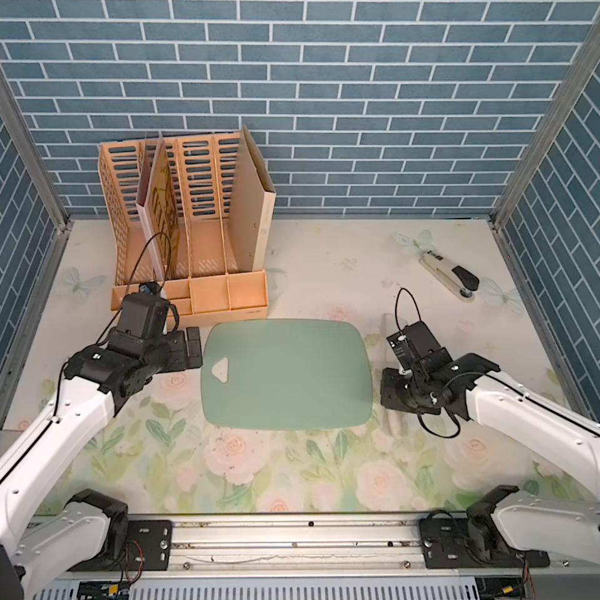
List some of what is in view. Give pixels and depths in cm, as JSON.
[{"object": "peach desk file organizer", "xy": [192, 220], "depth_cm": 120.6}, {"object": "brown book in organizer", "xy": [156, 193], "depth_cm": 89.8}, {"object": "white black stapler", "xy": [463, 283], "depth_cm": 105.3}]
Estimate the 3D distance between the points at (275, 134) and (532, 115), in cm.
58.2
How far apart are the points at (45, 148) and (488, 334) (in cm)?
111.7
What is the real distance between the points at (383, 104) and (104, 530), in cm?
93.9
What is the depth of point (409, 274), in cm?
113.1
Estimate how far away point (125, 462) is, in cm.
83.9
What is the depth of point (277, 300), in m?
1.073
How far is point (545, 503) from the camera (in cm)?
59.6
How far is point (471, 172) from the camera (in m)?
1.170
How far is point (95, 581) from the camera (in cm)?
73.2
